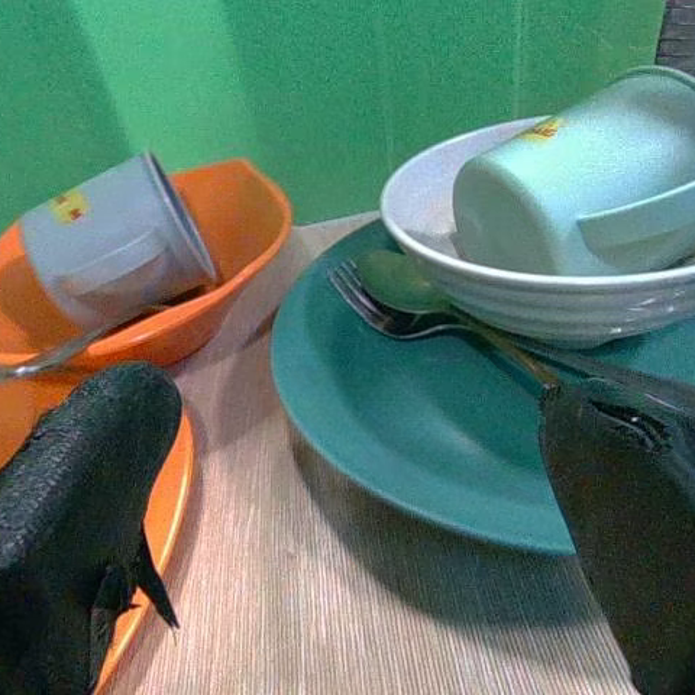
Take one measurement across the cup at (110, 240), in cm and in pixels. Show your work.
Physical size ≈ 7.2 cm
Endpoints: (82, 184), (143, 306)
Size in pixels = √((143 - 82)² + (306 - 184)²) = 136 px
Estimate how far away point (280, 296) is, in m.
0.335
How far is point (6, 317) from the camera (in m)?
0.310
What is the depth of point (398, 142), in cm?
37.4
